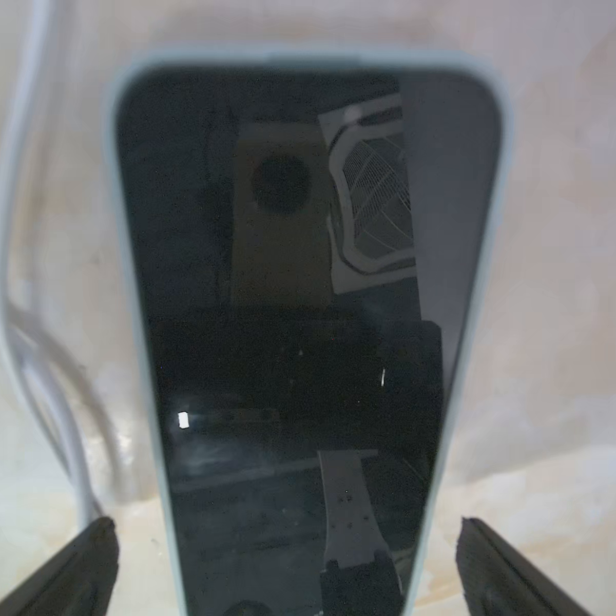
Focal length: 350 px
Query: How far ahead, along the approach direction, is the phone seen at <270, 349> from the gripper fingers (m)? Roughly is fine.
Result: Still 0.01 m.
